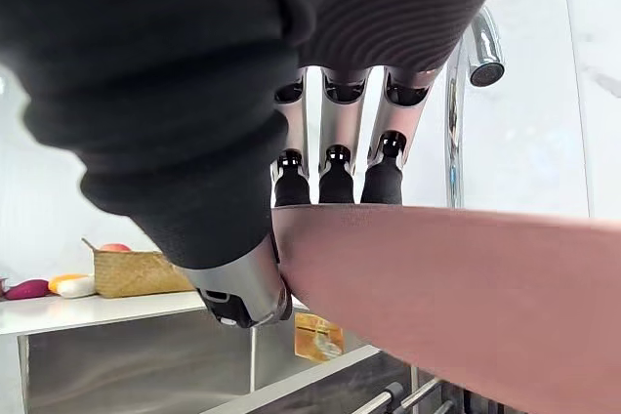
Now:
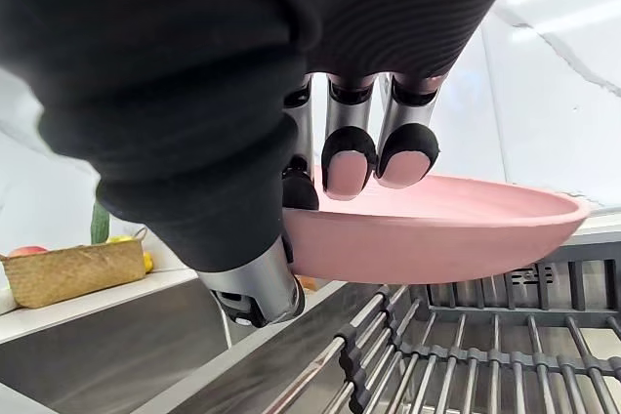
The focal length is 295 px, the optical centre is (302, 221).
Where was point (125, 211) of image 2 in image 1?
on the gripper
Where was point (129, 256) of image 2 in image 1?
hidden
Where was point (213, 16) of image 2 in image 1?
on the gripper
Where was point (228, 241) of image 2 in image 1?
on the gripper
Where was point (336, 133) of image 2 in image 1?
moved
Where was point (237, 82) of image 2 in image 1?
on the gripper
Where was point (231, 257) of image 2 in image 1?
on the gripper
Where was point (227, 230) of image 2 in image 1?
on the gripper
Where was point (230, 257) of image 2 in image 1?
on the gripper
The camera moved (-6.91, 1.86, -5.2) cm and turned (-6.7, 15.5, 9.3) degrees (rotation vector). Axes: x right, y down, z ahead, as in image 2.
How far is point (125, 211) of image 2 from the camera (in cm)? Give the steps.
In image 1: it moves with the camera, so can't triangulate
Estimated depth ≈ 6.0 cm
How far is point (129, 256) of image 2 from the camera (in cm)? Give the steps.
In image 1: hidden, so can't triangulate
Estimated depth ≈ 62.6 cm
